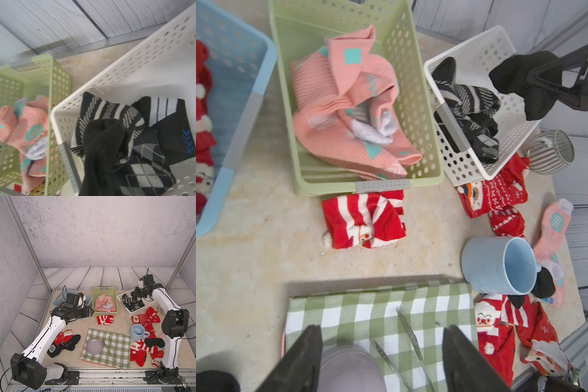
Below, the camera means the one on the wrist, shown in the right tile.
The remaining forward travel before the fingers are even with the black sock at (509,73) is 313 mm.
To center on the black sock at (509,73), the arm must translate right.
